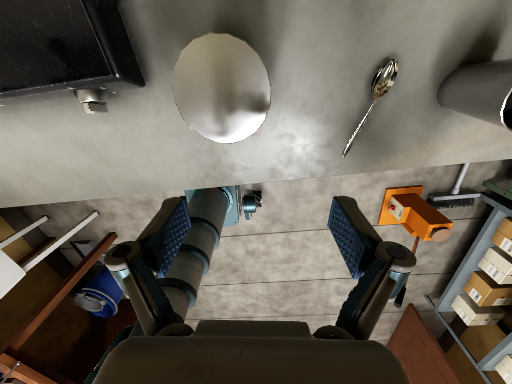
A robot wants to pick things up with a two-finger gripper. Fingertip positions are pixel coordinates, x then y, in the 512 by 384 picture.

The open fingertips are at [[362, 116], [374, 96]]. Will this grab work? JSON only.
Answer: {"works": false, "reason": "too_narrow"}

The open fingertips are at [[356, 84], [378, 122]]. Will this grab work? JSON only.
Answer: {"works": true}

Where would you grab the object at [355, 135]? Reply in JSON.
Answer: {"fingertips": [[359, 103], [376, 109]]}

